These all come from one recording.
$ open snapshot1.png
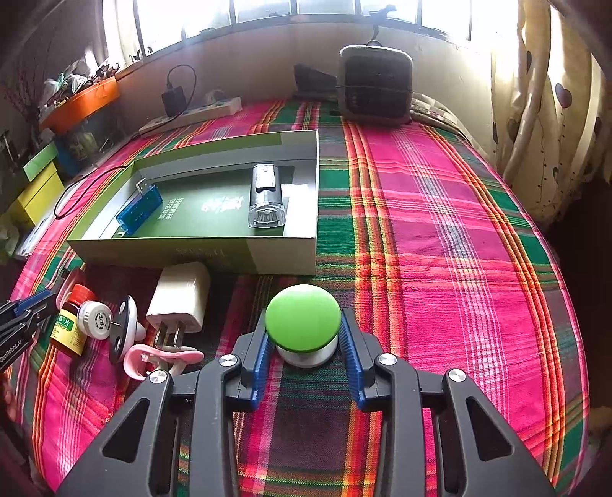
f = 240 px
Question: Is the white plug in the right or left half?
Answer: left

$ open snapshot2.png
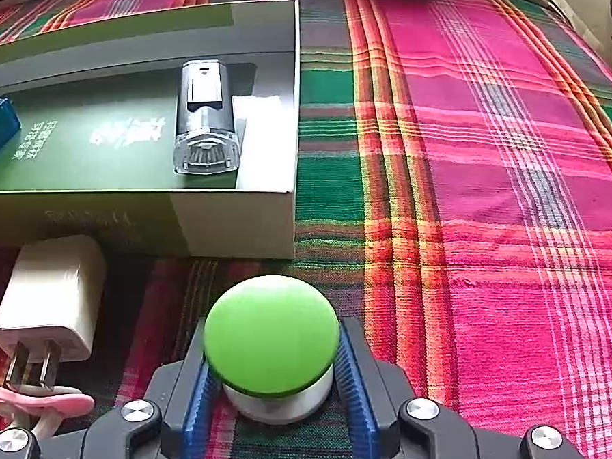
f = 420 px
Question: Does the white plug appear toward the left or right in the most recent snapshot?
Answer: left

